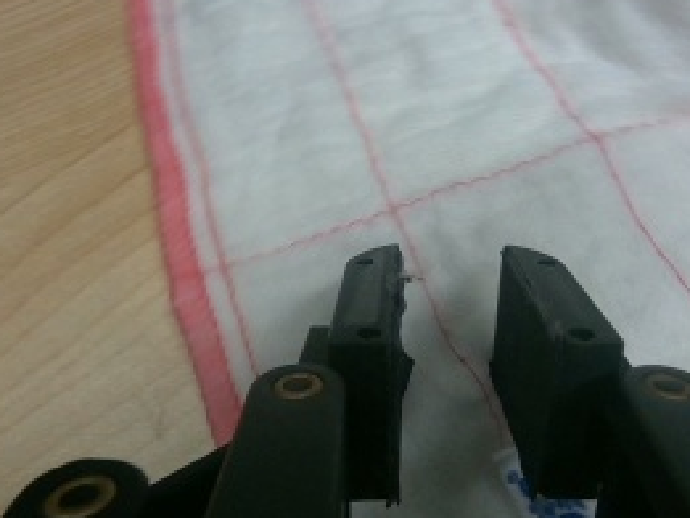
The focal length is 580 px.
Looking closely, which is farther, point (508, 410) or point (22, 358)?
point (22, 358)

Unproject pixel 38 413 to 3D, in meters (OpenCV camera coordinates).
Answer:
(-0.059, 0.030, 0.116)

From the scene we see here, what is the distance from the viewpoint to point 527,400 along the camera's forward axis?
7.8 centimetres

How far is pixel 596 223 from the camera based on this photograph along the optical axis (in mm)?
120

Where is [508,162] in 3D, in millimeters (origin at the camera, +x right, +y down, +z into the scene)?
(38, -22, 129)

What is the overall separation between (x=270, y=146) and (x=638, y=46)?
0.095 m

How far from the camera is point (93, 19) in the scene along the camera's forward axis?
0.540ft

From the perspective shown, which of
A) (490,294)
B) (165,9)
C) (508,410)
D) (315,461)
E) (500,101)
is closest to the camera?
(315,461)

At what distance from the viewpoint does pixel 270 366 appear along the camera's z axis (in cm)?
11.4

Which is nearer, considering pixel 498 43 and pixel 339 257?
pixel 339 257

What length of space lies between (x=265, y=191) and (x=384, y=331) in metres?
0.066

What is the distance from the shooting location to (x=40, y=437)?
0.373 feet

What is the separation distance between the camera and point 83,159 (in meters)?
0.143

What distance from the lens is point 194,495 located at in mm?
67

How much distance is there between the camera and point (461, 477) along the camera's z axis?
3.96 inches

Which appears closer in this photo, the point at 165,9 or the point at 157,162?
the point at 157,162

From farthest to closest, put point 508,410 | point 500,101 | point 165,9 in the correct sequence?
point 165,9
point 500,101
point 508,410

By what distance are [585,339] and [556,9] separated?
111 mm

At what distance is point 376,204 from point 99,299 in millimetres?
62

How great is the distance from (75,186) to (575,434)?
0.121m

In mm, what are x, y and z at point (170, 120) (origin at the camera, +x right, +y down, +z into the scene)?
(-42, -34, 145)

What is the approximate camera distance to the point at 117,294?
0.125 metres
